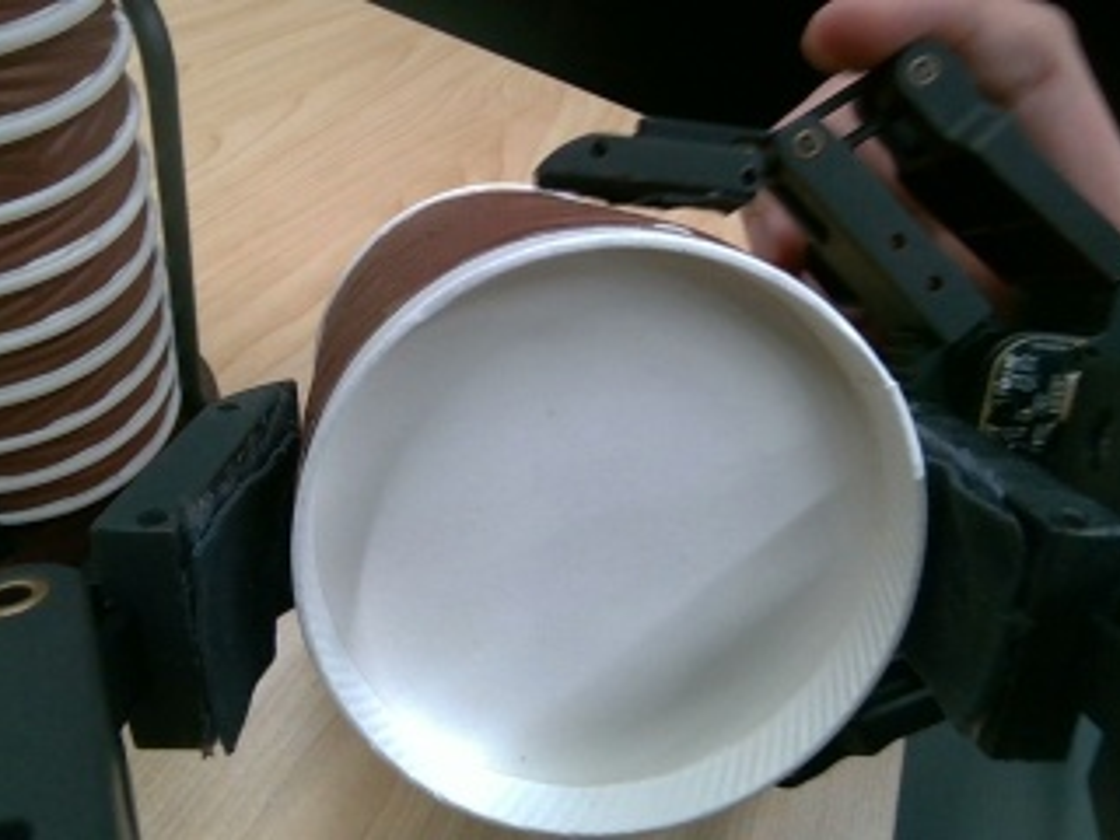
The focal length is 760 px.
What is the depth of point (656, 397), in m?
0.085
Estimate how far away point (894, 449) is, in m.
0.084
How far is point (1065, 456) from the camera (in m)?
0.129
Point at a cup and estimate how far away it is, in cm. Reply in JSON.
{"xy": [607, 540], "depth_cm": 8.8}
